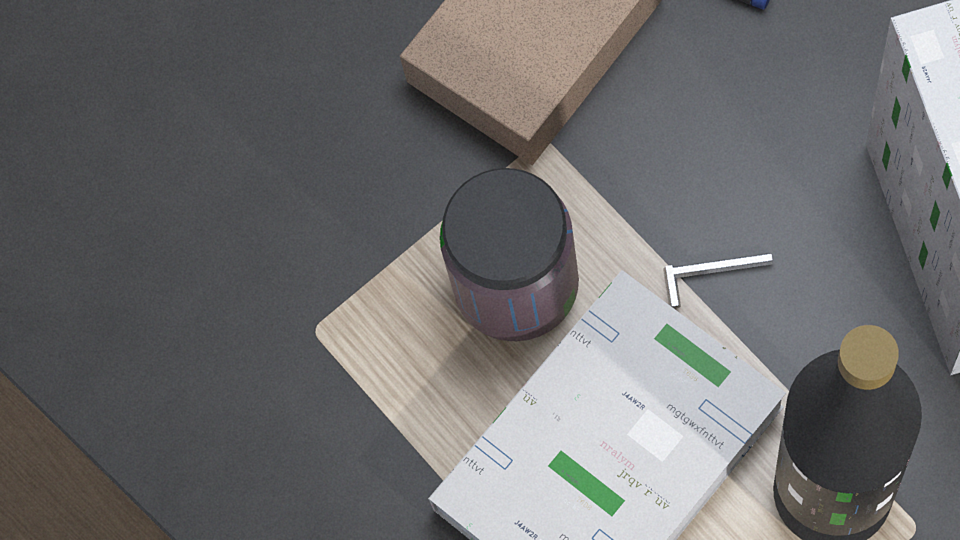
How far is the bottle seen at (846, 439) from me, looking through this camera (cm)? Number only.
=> 125
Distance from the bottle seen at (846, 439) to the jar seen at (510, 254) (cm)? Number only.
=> 26
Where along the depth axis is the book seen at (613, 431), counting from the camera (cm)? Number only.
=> 145
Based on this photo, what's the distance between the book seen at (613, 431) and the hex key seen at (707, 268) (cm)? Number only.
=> 14
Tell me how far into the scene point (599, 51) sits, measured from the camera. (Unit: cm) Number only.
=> 153
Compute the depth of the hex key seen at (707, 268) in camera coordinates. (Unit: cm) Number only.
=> 151
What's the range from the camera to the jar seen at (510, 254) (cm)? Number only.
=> 141
